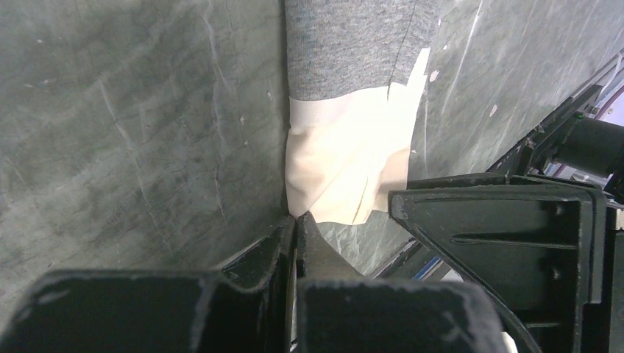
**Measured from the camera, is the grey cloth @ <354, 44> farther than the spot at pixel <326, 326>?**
yes

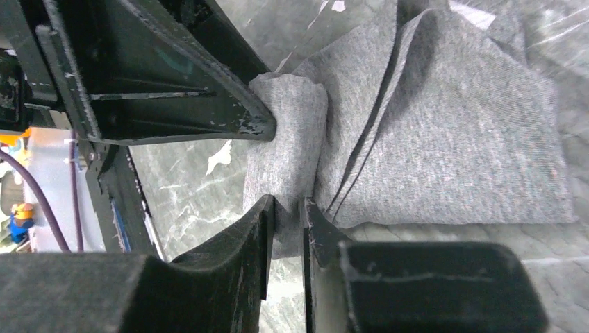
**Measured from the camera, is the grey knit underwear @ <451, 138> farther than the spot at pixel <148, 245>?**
no

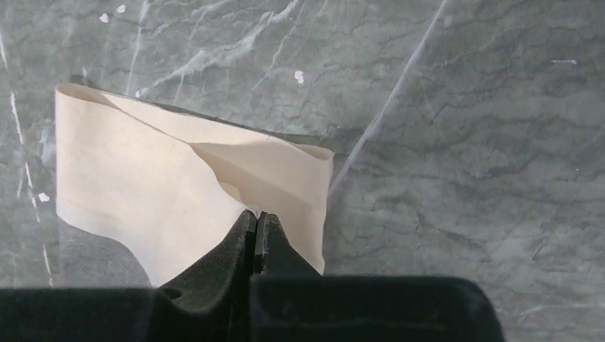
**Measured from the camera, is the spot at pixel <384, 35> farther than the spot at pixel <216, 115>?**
no

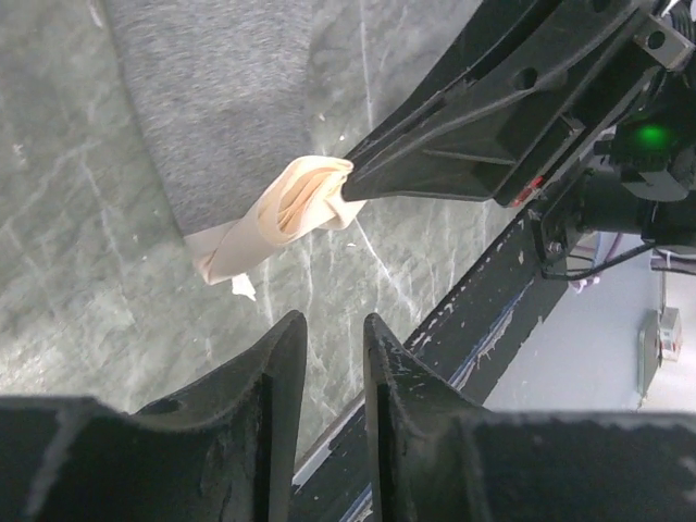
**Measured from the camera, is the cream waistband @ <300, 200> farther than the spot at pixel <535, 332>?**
no

